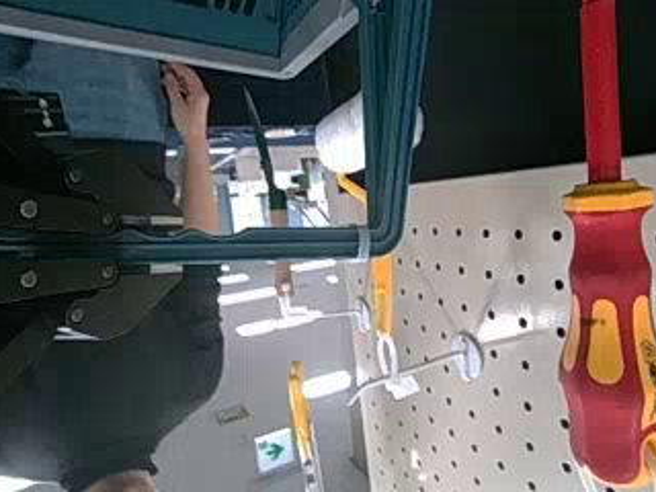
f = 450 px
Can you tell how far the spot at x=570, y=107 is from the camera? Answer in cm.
around 24.8 cm
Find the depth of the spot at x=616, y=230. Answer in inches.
around 5.0 in
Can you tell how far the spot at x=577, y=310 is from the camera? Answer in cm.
around 13.9 cm
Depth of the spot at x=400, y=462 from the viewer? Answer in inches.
around 18.3 in
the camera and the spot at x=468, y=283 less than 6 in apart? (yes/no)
no
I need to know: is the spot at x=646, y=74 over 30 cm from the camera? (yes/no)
no
